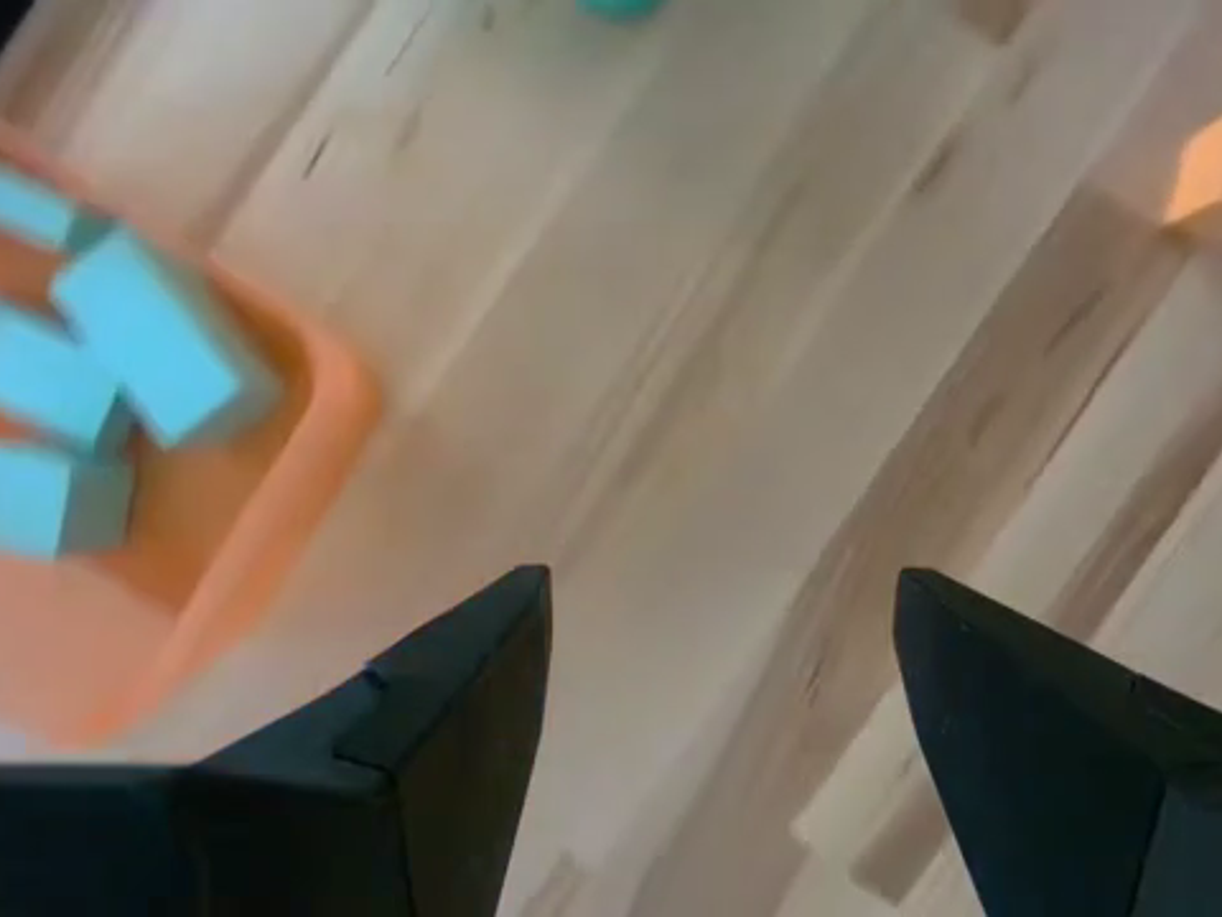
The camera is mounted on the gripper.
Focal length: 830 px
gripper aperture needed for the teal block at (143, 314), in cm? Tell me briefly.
Best guess: 3.5 cm.
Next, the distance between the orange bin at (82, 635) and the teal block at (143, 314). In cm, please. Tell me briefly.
Approximately 10.8 cm.
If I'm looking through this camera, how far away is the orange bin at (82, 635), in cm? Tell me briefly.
Close to 26.4 cm.
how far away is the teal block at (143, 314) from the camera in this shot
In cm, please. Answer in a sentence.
It's 23.9 cm away.
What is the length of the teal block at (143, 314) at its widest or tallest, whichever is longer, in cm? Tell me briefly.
Best guess, 6.6 cm.
